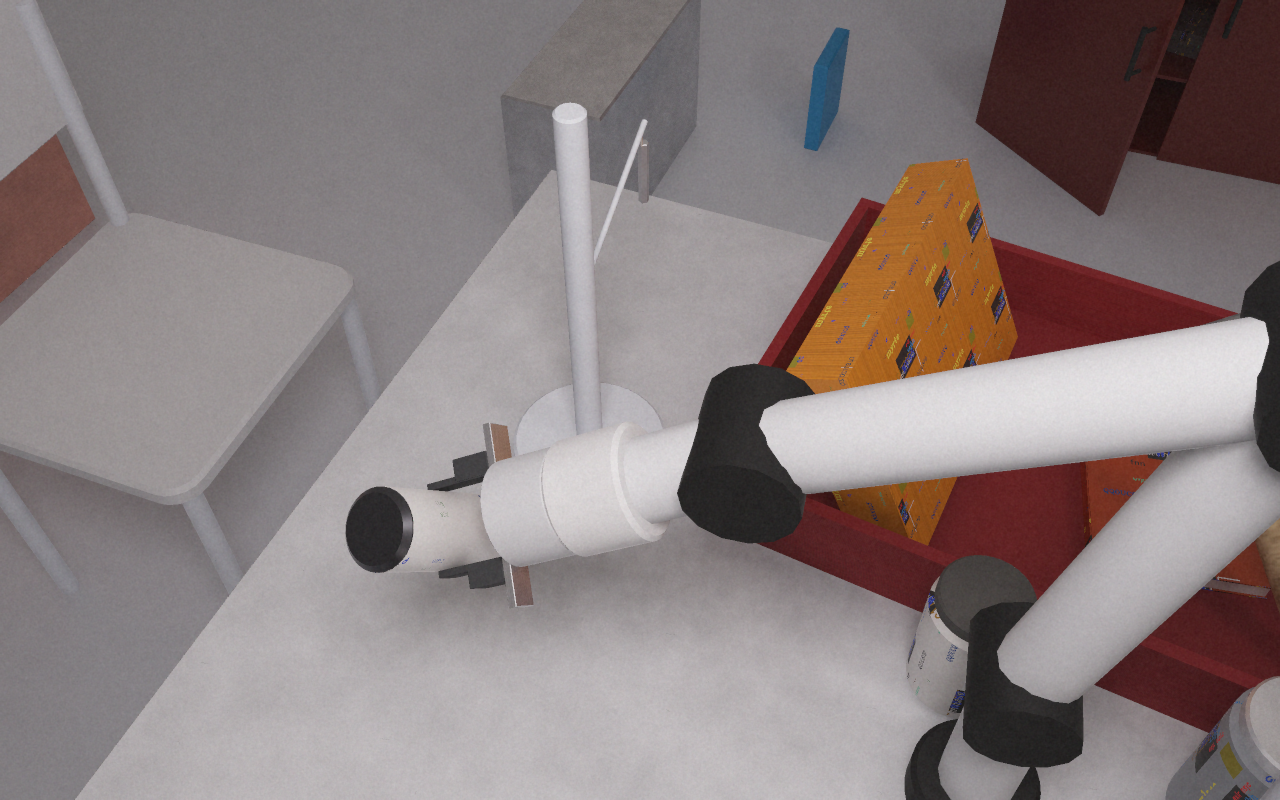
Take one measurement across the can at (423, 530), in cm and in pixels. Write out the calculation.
Actual size ≈ 5.1 cm
Endpoints: (423, 489), (423, 571)
Size in pixels = 571 − 489 = 82 px
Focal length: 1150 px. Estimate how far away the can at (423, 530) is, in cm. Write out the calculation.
Distance from the camera = focal length × actual size / size in pixels = 1150 × 5.1 / 82 = 71.5 cm
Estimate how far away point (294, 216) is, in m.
2.45
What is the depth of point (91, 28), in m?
2.95
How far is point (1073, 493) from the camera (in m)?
1.04
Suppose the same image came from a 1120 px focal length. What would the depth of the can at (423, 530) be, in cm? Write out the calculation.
Distance from the camera = focal length × actual size / size in pixels = 1120 × 5.1 / 82 = 69.7 cm
